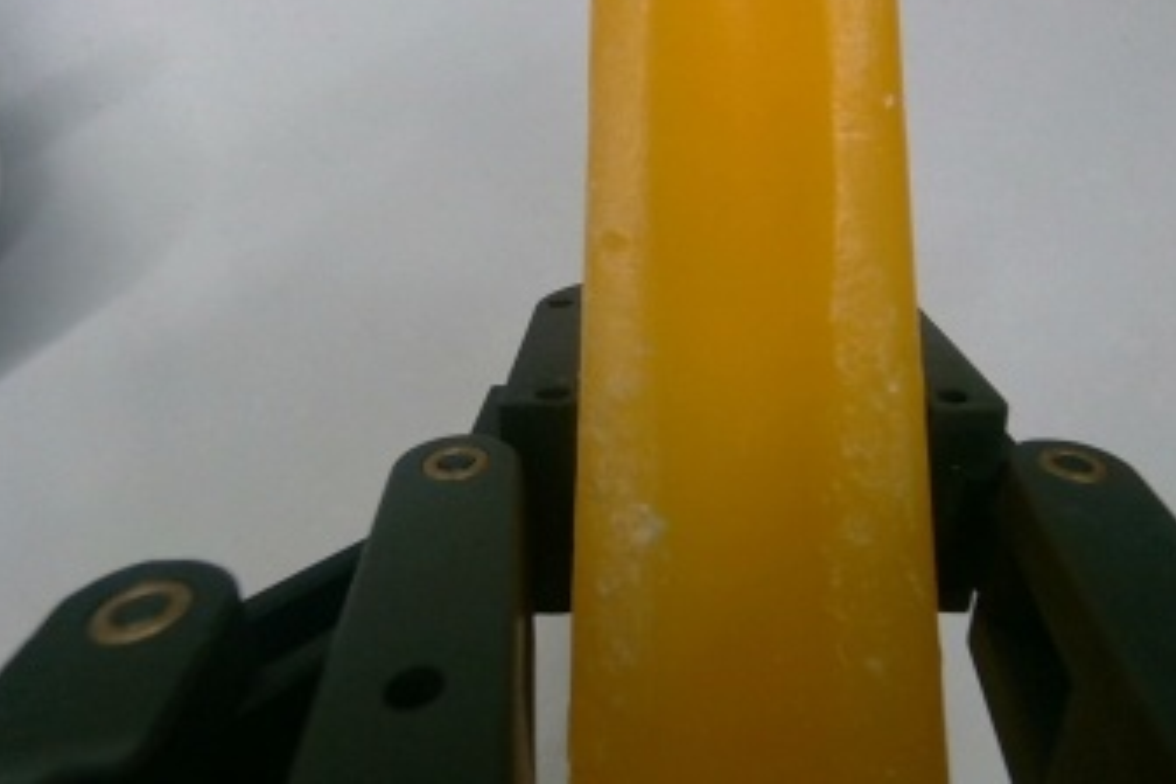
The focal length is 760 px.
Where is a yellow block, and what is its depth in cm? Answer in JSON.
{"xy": [757, 649], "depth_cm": 6.8}
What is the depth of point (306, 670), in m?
0.066
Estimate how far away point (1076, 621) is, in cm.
6.1
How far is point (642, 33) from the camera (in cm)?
8.0
